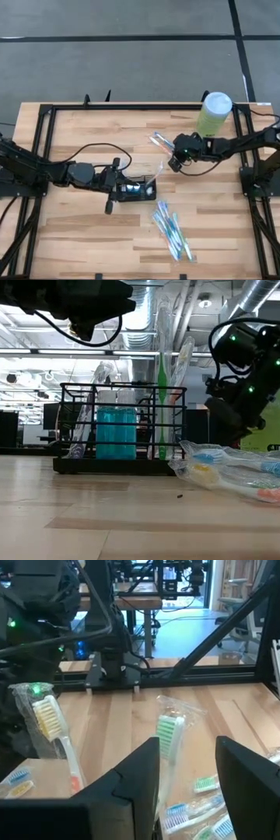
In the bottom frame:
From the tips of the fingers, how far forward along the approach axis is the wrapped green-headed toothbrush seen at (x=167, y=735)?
4 cm.
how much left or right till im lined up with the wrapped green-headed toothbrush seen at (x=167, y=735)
Left by 1 cm.
